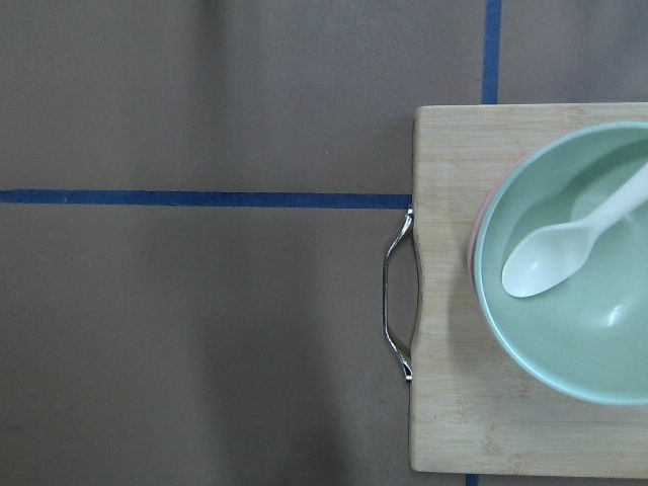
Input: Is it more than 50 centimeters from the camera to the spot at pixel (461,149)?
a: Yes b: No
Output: b
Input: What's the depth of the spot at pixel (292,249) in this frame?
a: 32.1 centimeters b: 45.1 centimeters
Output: a
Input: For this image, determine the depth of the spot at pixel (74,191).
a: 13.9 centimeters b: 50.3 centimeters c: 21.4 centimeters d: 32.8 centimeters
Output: d
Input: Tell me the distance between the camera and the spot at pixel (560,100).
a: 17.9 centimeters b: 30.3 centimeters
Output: b
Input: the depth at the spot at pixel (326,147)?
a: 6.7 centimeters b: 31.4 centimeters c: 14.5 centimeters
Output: b
